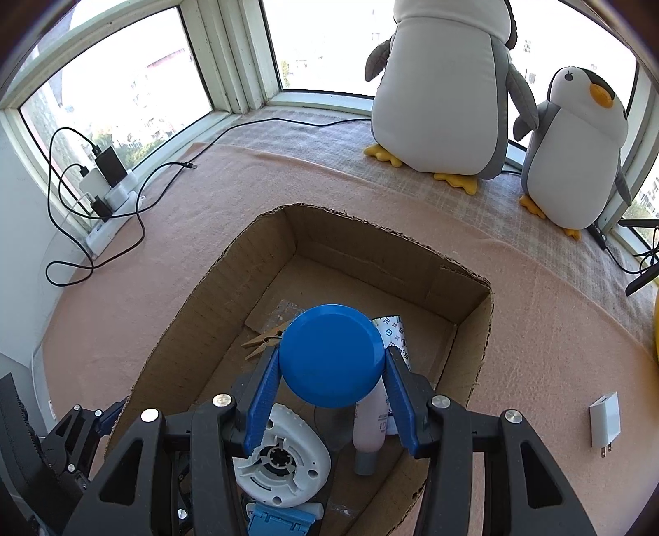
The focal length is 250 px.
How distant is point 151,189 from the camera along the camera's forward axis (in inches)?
13.54

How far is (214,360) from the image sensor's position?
0.183 metres

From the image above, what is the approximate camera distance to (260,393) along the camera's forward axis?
8.0 cm

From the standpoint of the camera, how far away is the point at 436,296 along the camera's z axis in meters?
0.170

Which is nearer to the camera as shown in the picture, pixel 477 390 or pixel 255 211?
pixel 477 390

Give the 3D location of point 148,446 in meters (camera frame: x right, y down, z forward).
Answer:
(-0.052, 0.045, 0.048)

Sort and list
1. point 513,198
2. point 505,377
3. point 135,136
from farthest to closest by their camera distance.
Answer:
point 135,136, point 513,198, point 505,377

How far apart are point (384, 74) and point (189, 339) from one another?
333 mm

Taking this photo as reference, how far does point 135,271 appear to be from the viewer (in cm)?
25.6

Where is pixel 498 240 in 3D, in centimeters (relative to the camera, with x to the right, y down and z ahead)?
(17.2, -4.8, 21.8)

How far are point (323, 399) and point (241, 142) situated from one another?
42.5cm

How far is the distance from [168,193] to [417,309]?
39.2cm

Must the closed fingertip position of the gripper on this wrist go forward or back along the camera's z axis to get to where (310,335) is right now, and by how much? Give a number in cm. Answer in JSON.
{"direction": "back", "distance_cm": 2.4}

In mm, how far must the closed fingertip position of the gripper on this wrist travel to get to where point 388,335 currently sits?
55

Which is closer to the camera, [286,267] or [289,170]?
[286,267]

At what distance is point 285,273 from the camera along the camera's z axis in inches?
8.56

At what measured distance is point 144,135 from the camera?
335 mm

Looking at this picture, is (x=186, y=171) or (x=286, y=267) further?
(x=186, y=171)

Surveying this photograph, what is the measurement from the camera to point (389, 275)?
18.6cm

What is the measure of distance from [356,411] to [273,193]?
9.75 inches

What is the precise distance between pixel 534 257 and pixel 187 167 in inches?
20.08

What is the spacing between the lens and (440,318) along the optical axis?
0.183 meters

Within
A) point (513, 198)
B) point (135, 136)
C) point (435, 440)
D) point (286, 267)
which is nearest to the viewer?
point (435, 440)

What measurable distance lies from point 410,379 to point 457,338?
102 mm

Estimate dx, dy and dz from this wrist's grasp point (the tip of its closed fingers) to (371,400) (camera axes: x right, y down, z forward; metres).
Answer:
(0.023, 0.030, 0.008)

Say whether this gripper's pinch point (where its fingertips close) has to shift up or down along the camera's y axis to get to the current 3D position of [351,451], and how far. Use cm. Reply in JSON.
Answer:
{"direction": "down", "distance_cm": 7.4}

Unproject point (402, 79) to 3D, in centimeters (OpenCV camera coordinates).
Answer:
(7.7, -22.4, 20.0)
